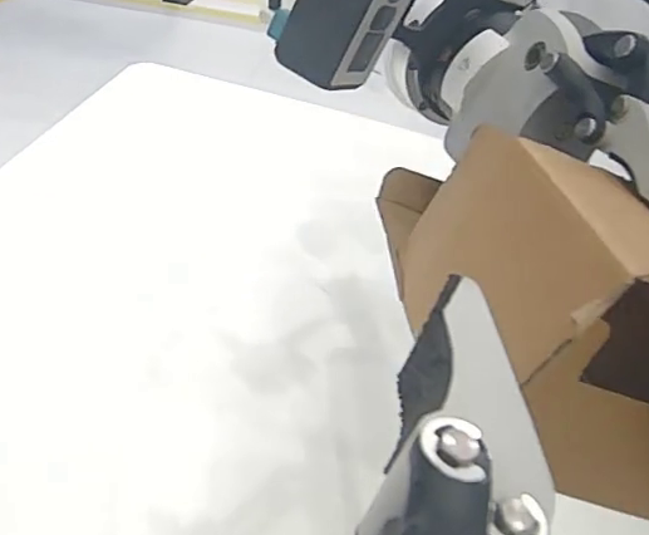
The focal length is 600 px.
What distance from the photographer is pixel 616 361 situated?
0.19m

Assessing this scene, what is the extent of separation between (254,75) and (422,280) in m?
2.33

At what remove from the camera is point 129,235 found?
1.532ft

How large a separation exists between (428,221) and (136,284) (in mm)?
229

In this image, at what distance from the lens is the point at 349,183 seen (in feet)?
2.05

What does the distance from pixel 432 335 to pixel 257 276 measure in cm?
36.4

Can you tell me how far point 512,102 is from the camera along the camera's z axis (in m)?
0.28

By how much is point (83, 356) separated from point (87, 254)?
0.10 m

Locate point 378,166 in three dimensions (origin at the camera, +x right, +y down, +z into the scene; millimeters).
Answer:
(54, -106, 669)

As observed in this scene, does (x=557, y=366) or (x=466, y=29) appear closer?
(x=557, y=366)

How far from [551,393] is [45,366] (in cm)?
27.4

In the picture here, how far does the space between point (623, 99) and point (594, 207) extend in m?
0.07

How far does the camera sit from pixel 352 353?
437 mm

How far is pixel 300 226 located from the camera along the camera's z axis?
54.3 cm

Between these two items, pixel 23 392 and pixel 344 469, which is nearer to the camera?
pixel 23 392

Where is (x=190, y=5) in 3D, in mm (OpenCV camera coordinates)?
(-675, -1388, 3087)

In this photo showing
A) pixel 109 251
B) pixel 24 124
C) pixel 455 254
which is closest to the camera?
pixel 455 254

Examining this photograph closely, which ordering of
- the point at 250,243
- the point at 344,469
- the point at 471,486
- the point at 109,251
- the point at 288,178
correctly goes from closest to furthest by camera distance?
the point at 471,486 < the point at 344,469 < the point at 109,251 < the point at 250,243 < the point at 288,178

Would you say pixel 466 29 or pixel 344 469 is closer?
pixel 466 29

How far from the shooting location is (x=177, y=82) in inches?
28.64

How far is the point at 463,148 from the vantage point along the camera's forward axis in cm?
30.2

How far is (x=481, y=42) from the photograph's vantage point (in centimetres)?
30.3

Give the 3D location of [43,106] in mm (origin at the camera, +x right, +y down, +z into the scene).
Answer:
(-924, -552, 1866)
